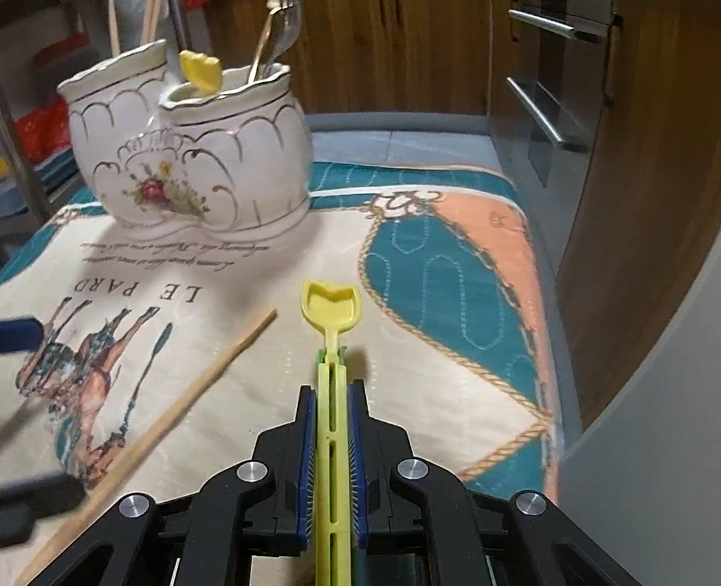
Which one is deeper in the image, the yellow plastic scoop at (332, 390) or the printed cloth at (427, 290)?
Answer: The printed cloth.
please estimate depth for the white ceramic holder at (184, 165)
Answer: 19.0 centimeters.
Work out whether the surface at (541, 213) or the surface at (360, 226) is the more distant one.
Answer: The surface at (541, 213).
